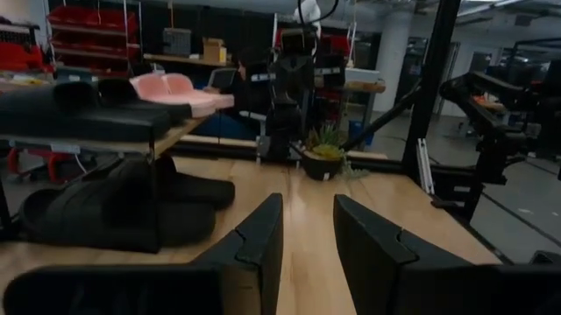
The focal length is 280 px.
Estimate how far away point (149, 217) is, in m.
0.41
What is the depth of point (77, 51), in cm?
359.6
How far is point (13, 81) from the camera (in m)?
1.96
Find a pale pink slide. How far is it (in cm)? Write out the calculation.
Position in the image: (178, 82)
Edge pixels: (164, 80), (233, 101)
Span in the image = sqrt((233 - 164)^2 + (101 - 80)^2) = 72 px
Real span ≈ 15.2 cm
Depth = focal length * real span / span in the image = 280 * 15.2 / 72 = 59.1 cm
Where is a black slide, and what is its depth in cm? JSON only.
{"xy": [53, 110], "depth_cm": 33.1}
